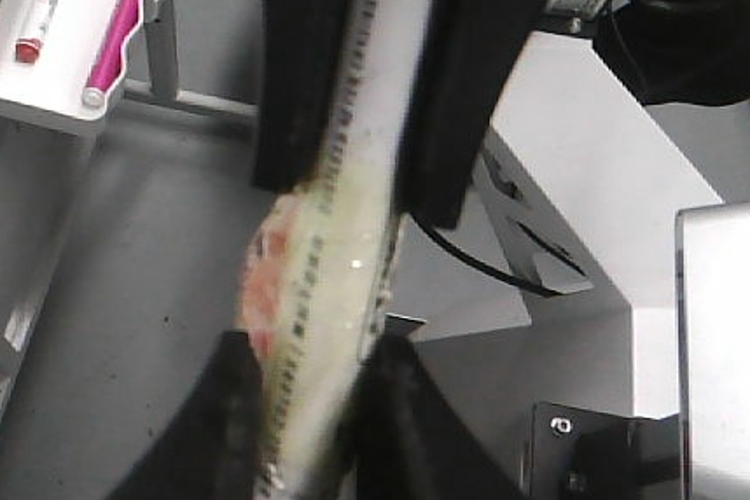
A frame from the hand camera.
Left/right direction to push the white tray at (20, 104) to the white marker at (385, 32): right.
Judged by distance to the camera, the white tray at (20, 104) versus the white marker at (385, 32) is farther.
